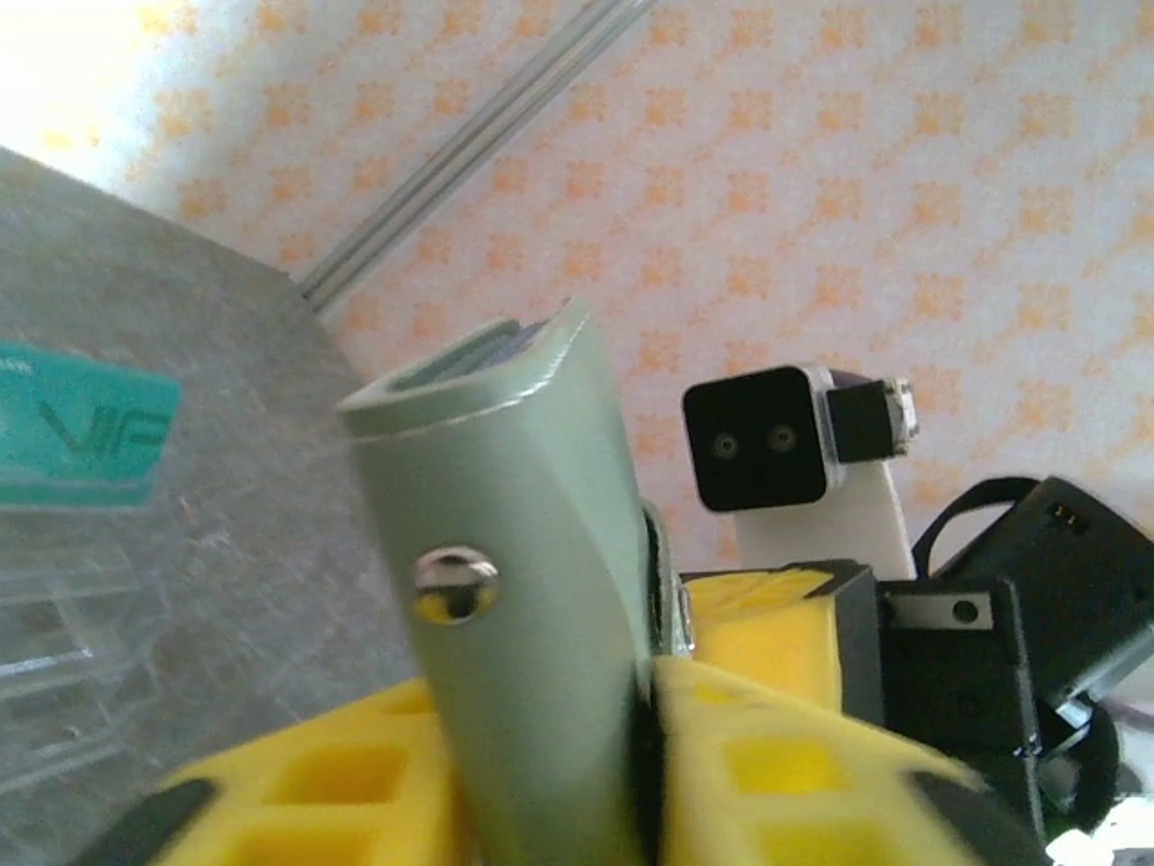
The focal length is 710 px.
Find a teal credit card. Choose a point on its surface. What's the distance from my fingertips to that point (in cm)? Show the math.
Where the fingertips would meet: pixel (577, 697), depth ≈ 9.4 cm
Teal credit card: pixel (85, 424), depth ≈ 26.7 cm
Ahead = object depth − fingertip depth = 26.7 − 9.4 = 17.3 cm
Right of the fingertips ≈ -18.4 cm
Down from the fingertips ≈ -3.8 cm
Distance = √(ahead² + right² + down²) = √(17.3² + (-18.4)² + (-3.8)²) = 25.5 cm
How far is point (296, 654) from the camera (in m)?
0.422
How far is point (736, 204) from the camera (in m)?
0.759
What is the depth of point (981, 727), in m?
0.167
